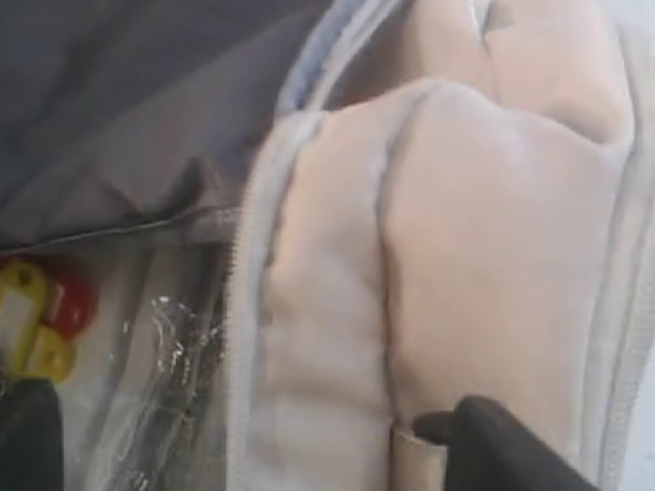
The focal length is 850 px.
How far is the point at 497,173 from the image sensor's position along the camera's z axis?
0.585 ft

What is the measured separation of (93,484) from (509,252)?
186mm

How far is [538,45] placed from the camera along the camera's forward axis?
0.226 meters

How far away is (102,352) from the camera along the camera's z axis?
1.007 feet

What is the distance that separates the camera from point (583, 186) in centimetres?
17.3

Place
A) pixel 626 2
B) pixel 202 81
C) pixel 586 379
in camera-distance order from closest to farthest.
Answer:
pixel 586 379
pixel 202 81
pixel 626 2

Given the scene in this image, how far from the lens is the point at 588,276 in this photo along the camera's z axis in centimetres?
16.9

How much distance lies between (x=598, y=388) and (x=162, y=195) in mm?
136

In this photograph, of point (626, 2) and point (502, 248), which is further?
point (626, 2)

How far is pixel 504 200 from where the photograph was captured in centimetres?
17.6

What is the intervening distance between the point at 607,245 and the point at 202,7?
0.220 m

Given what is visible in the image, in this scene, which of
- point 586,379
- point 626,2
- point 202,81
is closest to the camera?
point 586,379

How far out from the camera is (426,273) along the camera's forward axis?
183 millimetres

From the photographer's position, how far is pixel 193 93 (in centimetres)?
27.0

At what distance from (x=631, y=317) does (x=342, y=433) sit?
6.4 centimetres

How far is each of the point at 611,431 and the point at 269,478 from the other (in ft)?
0.227

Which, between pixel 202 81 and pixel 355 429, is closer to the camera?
pixel 355 429

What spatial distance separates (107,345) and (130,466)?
0.144 ft

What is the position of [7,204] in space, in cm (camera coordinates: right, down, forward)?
(-11.1, -1.4, 28.9)

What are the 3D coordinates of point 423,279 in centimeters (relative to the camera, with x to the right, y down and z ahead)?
(2.0, 0.7, 18.3)

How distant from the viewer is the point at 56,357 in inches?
11.80

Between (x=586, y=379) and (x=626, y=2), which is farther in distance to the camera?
(x=626, y=2)

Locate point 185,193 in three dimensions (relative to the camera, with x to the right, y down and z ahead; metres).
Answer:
(-0.042, -0.015, 0.246)
